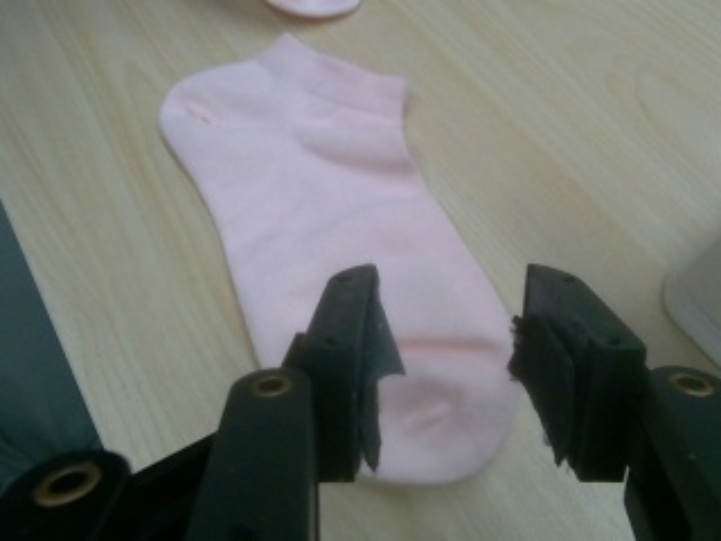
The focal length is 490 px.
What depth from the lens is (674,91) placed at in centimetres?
20.8

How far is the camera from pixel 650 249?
174 millimetres

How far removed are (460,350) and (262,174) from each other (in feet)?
0.342

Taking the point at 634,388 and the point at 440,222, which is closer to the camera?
the point at 634,388

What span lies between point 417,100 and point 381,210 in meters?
0.060

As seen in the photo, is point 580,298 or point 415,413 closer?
point 580,298

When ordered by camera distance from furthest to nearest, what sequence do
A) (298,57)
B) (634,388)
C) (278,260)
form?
1. (298,57)
2. (278,260)
3. (634,388)

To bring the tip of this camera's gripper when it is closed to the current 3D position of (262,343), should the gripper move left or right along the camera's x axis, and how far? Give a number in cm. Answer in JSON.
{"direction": "left", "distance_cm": 5.2}

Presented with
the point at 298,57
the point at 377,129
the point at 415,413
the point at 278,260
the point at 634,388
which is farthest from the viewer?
the point at 298,57

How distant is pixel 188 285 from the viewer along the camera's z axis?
0.591 feet

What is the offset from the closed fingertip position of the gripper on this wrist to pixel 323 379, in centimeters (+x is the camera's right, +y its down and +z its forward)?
(-2.4, 0.9, -3.9)

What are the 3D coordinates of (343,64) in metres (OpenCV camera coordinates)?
(-0.007, -0.094, 0.224)

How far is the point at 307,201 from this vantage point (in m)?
0.193

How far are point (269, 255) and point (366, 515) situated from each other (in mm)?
93

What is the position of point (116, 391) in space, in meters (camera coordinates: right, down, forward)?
(-0.078, 0.039, 0.165)

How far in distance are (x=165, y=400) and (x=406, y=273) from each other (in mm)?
90

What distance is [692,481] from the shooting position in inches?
1.97

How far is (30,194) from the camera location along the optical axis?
201 mm

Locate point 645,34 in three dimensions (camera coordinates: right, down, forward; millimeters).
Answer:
(138, -115, 225)

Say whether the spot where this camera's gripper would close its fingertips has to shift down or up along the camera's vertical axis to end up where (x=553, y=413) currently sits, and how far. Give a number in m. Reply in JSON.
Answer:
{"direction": "down", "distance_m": 0.018}

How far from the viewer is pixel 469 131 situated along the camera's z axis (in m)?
0.204

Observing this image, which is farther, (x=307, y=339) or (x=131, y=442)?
(x=131, y=442)

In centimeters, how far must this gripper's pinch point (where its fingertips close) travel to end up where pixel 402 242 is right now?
7.3

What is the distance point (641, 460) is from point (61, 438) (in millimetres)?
243

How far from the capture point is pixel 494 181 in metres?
0.192

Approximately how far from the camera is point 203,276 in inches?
7.14

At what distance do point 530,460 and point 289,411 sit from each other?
0.109 meters
